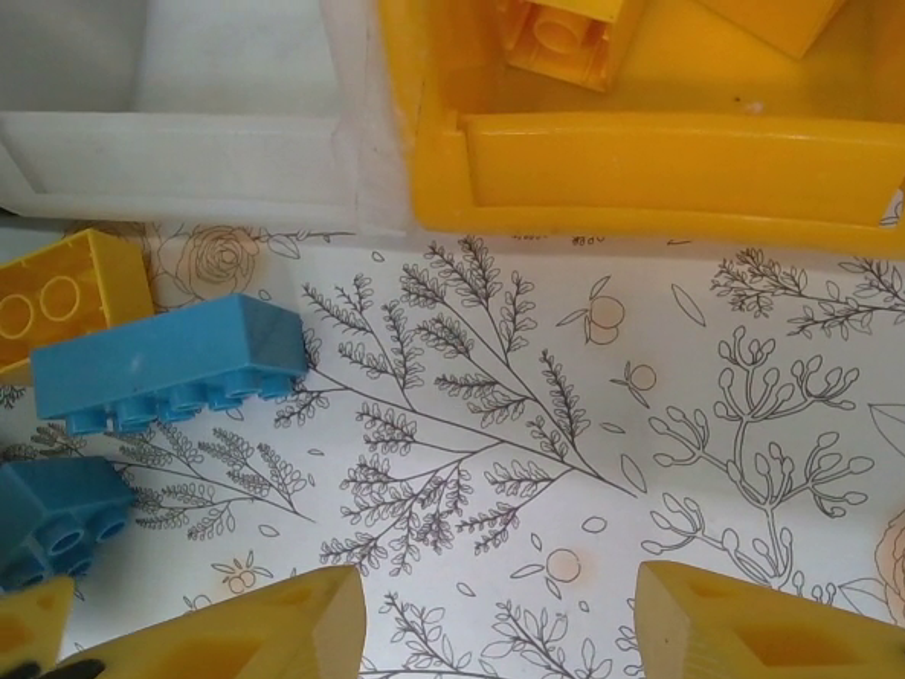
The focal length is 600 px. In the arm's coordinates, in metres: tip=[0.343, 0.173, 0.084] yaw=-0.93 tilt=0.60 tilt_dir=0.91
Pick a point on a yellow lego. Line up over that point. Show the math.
Yellow lego: pixel (61, 305)
Where the gripper would land: (544, 530)
Error right in the image: about -0.135 m
Error up in the image: about 0.065 m
Image right, in the arm's axes = (cos(yaw), sin(yaw)) = (cos(-0.93), sin(-0.93)) = (0.598, -0.802)
Image up, in the arm's axes = (-sin(yaw), cos(yaw)) = (0.802, 0.598)
Move = error right * image right + error up * image up = -0.135 * (0.598, -0.802) + 0.065 * (0.802, 0.598) = (-0.029, 0.147) m
Goal = tip + move = (0.343, 0.173) + (-0.029, 0.147) = (0.314, 0.320) m
Distance to move = sqrt((-0.029)^2 + 0.147^2) = 0.150 m
Lined up before moving (within 0.02 m)? 0.150 >= 0.02, so no
